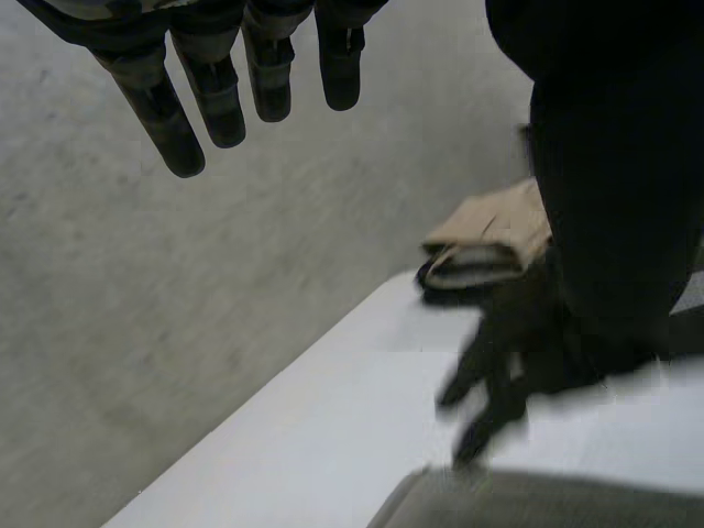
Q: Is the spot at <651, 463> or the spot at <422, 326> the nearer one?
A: the spot at <651, 463>
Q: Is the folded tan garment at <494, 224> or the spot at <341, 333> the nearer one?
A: the folded tan garment at <494, 224>
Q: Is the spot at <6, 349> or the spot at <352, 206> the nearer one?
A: the spot at <6, 349>
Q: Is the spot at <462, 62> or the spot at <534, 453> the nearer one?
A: the spot at <534, 453>
